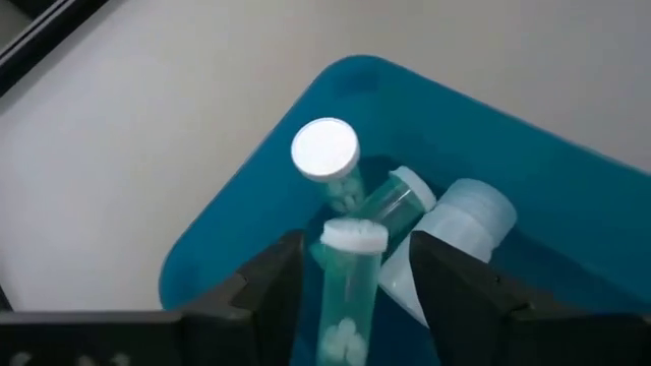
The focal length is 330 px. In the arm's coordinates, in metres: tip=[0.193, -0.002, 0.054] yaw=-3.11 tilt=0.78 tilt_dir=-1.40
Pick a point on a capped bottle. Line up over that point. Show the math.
Capped bottle: pixel (350, 279)
Going straight down, the gripper lands at: (362, 259)
Error right in the image ≈ -0.005 m
Error up in the image ≈ -0.007 m
Image right, in the arm's axes = (cos(yaw), sin(yaw)) = (cos(-3.11), sin(-3.11)) = (-1.000, -0.032)
Image up, in the arm's axes = (-sin(yaw), cos(yaw)) = (0.032, -1.000)
Move = error right * image right + error up * image up = -0.005 * (-1.000, -0.032) + (-0.007) * (0.032, -1.000) = (0.005, 0.007) m
Target = tip + move = (0.193, -0.002) + (0.005, 0.007) = (0.198, 0.005) m
Length of the move = sqrt(0.005^2 + 0.007^2) = 0.009 m
Lined up before the move (within 0.02 m)? 0.009 < 0.02, so yes
